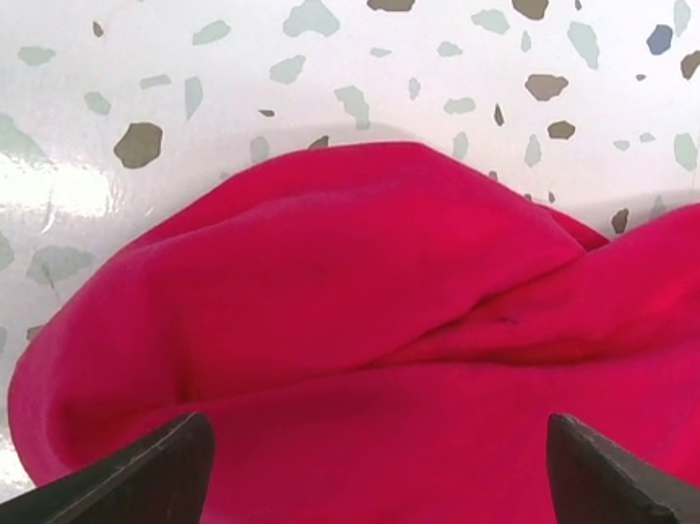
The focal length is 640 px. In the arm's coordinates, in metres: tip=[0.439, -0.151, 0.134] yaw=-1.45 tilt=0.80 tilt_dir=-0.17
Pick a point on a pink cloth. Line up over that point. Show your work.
Pink cloth: pixel (377, 320)
Spot straight below the gripper: (328, 379)
Offset right in the image ≈ 0.018 m
Offset up in the image ≈ 0.019 m
Image right, in the arm's axes = (cos(yaw), sin(yaw)) = (cos(-1.45), sin(-1.45)) = (0.121, -0.993)
Image up, in the arm's axes = (-sin(yaw), cos(yaw)) = (0.993, 0.121)
Move = offset right × image right + offset up × image up = 0.018 × (0.121, -0.993) + 0.019 × (0.993, 0.121) = (0.021, -0.016) m
New position = tip + move = (0.439, -0.151) + (0.021, -0.016) = (0.460, -0.167) m
Length of the move = √(0.021² + (-0.016)²) = 0.026 m
Lined up before the move (within 0.02 m)? 0.026 ≥ 0.02, so no
